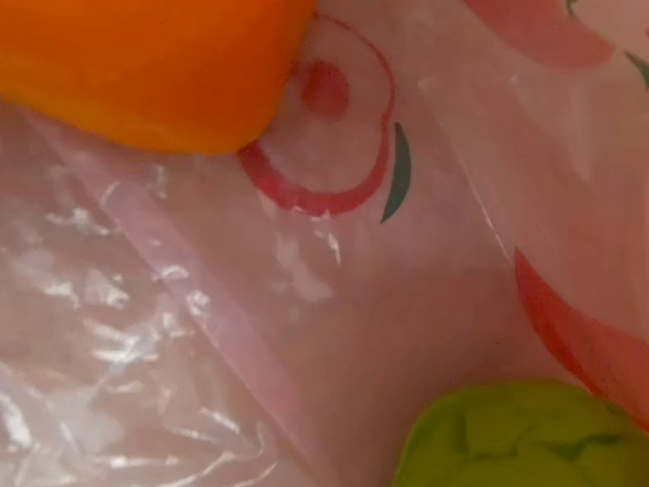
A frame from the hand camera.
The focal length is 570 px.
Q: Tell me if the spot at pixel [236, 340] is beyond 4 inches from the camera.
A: yes
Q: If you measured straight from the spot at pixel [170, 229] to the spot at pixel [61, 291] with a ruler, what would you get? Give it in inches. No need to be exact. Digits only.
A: 1
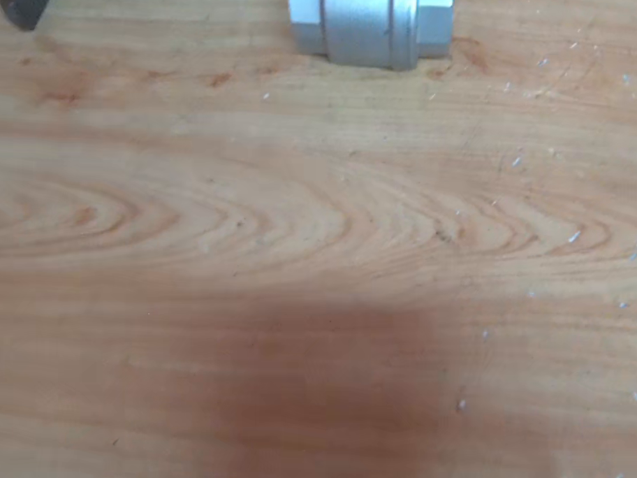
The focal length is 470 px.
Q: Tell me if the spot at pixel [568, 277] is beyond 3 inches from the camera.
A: yes
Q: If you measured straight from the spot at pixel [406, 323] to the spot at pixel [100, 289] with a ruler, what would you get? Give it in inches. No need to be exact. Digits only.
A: 5
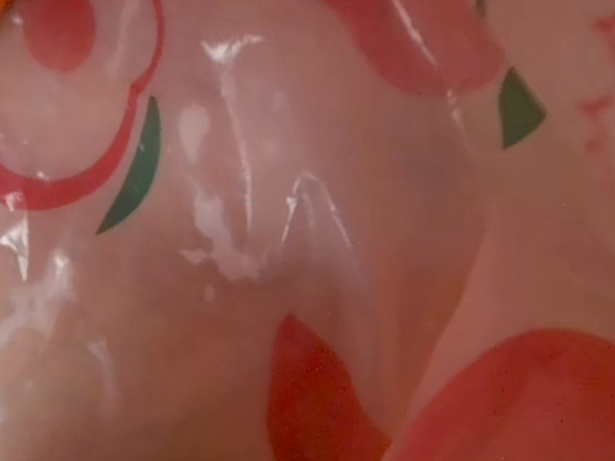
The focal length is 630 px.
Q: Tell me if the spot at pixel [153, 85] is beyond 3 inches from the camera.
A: yes
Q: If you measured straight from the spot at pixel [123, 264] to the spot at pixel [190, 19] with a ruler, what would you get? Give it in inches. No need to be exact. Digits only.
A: 2
